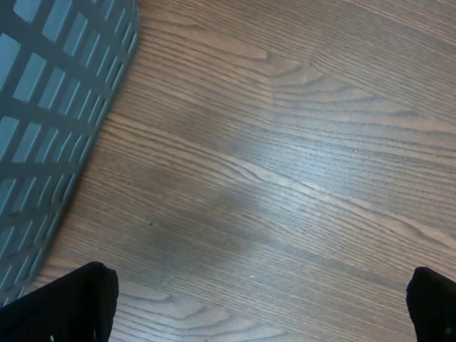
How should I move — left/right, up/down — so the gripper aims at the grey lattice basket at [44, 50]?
11.7 centimetres to the left, 5.8 centimetres up
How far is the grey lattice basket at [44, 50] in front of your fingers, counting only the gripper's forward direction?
10.8 centimetres
